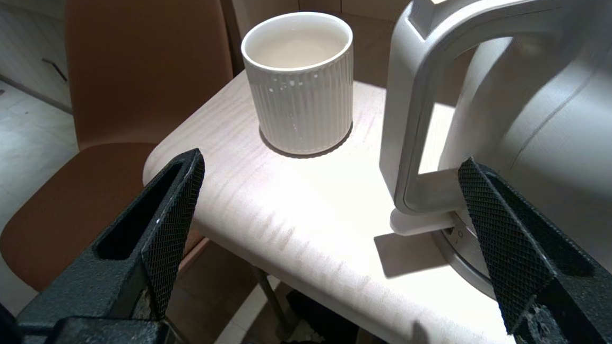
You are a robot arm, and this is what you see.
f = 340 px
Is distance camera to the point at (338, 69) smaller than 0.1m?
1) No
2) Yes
1
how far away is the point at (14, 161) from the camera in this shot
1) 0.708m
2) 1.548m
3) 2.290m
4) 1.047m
2
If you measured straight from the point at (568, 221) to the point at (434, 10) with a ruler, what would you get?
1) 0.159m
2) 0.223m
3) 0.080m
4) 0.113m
4
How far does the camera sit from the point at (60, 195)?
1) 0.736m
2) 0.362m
1
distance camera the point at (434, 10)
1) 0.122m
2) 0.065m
1
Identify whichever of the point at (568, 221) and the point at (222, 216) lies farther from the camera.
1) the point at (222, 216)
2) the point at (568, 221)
1
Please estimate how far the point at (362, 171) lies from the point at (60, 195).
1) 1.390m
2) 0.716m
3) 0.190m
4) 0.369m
2
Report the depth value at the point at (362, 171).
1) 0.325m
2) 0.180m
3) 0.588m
1
